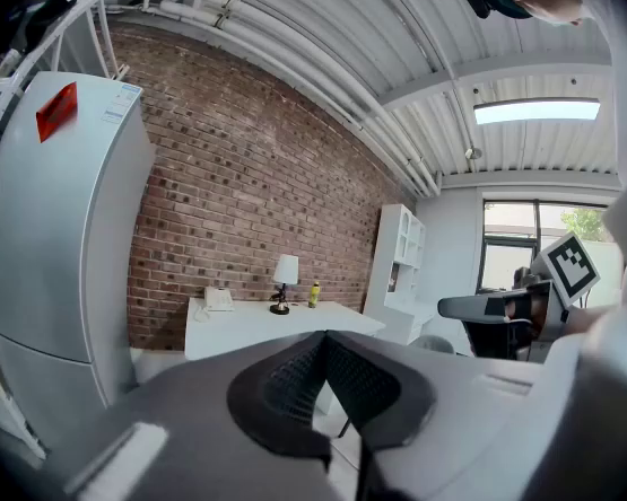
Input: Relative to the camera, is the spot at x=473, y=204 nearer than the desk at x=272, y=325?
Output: no
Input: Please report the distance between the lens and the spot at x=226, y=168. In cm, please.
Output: approximately 99.2 cm
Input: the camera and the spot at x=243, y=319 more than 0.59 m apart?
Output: yes
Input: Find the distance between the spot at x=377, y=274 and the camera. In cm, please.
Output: approximately 189.9 cm
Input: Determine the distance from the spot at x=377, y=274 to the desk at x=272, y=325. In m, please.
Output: approximately 1.421 m
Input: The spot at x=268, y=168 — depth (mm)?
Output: approximately 1167 mm
